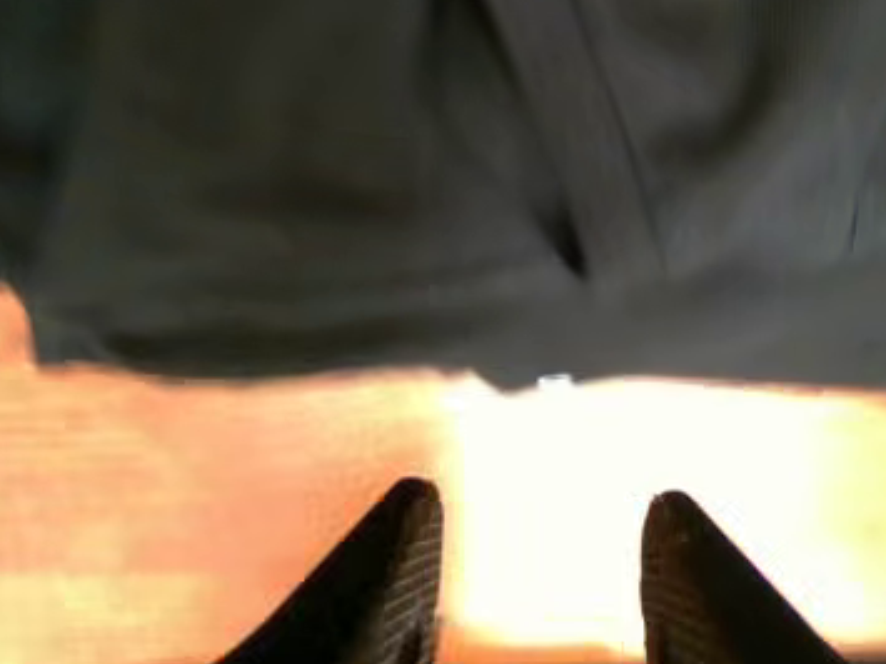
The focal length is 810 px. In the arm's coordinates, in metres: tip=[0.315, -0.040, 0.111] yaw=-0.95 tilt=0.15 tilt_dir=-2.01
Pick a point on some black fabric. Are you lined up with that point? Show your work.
Black fabric: at (784, 83)
Spot straight below the gripper: (509, 97)
Gap right in the picture ≈ 0.068 m
Gap up in the picture ≈ 0.002 m
Picture right, in the arm's axes = (cos(yaw), sin(yaw)) = (cos(-0.95), sin(-0.95)) = (0.582, -0.813)
Picture up, in the arm's axes = (-sin(yaw), cos(yaw)) = (0.813, 0.582)
Move = gap right × picture right + gap up × picture up = 0.068 × (0.582, -0.813) + 0.002 × (0.813, 0.582) = (0.041, -0.054) m
New position = tip + move = (0.315, -0.040) + (0.041, -0.054) = (0.356, -0.094) m
Length of the move = √(0.041² + (-0.054)²) = 0.068 m
Lined up (within 0.02 m)? 0.068 ≥ 0.02, so no
